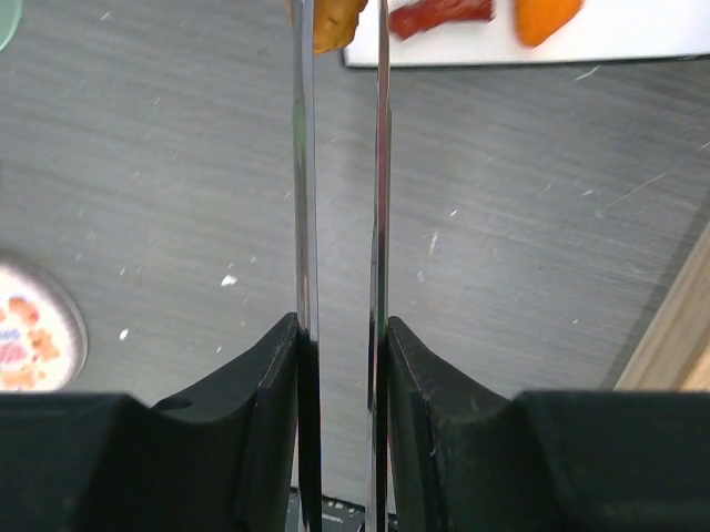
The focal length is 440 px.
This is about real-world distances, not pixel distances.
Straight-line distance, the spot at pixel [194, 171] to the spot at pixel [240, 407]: 26.0 cm.
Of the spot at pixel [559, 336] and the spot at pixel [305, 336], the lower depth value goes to the spot at pixel [305, 336].
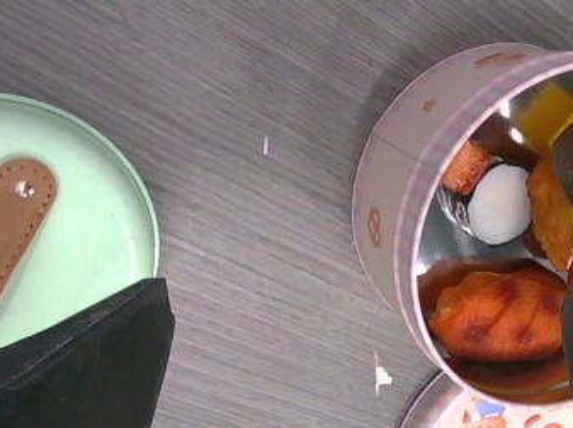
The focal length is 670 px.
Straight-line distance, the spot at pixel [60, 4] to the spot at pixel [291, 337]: 15.4 cm.
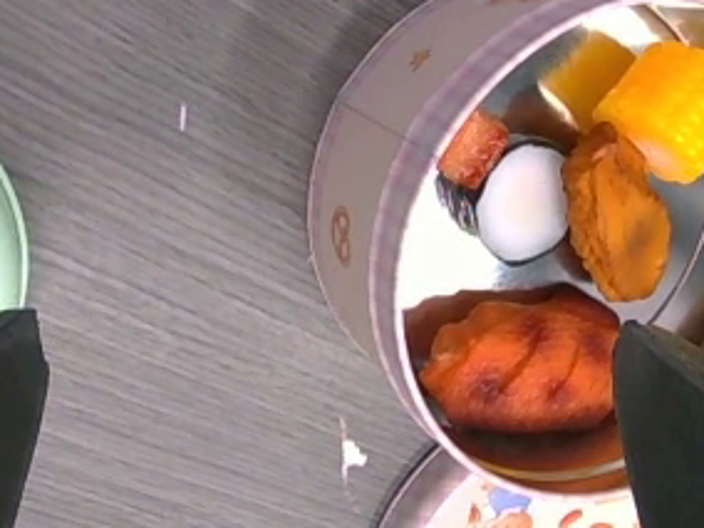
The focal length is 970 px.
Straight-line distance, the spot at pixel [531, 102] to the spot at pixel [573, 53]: 1.8 cm.
